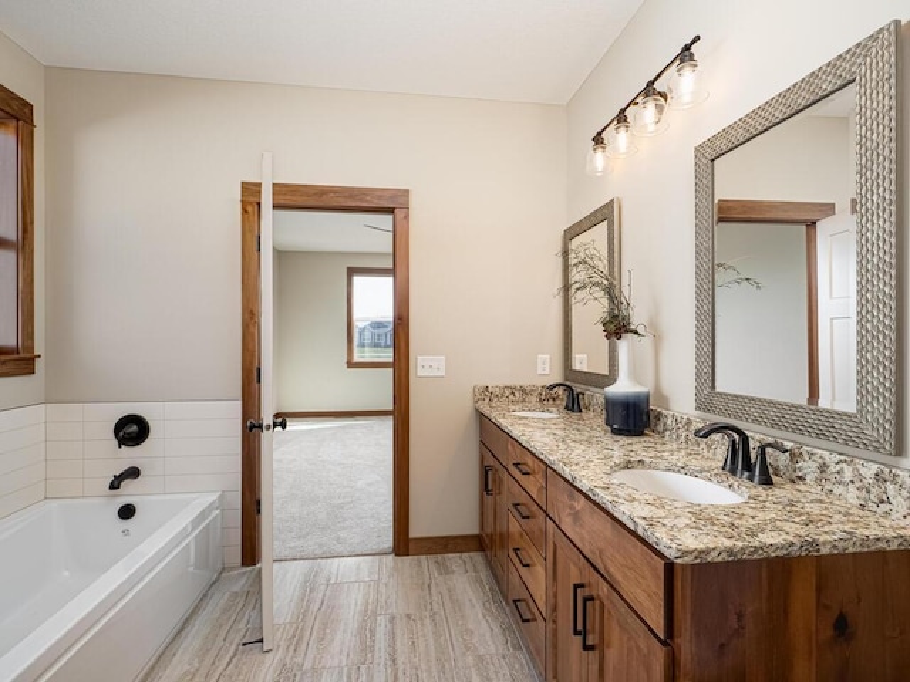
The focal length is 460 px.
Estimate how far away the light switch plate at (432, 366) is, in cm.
274.9
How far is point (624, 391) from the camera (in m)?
1.803
